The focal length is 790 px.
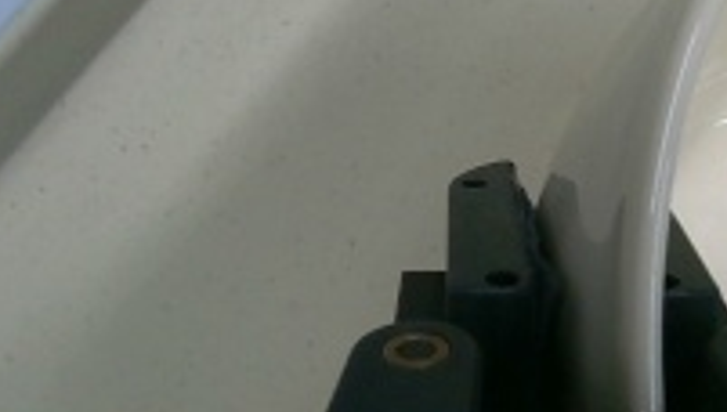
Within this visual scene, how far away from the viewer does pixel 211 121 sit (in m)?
0.133

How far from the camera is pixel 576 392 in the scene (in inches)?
3.16

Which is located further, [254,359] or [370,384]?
[254,359]

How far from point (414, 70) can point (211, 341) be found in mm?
56

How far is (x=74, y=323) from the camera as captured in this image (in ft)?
0.424

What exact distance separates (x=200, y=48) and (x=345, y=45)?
0.023 m

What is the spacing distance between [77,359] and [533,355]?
7.9 centimetres

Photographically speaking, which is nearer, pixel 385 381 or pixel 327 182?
pixel 385 381

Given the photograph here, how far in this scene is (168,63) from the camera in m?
0.132

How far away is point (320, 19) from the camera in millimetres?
135

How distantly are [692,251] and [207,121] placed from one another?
0.262 ft

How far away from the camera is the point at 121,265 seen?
130mm

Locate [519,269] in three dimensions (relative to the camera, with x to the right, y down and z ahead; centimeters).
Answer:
(1.7, 0.7, 8.3)

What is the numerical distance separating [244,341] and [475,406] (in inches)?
2.81

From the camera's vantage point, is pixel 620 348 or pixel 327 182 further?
pixel 327 182

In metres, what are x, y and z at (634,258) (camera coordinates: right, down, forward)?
(0.025, 0.005, 0.071)

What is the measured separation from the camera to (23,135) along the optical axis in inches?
5.05

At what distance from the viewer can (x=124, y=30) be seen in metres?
0.131

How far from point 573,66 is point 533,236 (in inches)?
2.28

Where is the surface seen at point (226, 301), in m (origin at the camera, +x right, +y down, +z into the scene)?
(-0.022, 0.016, 0.132)

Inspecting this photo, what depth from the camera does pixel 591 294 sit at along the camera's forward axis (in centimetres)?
7.7
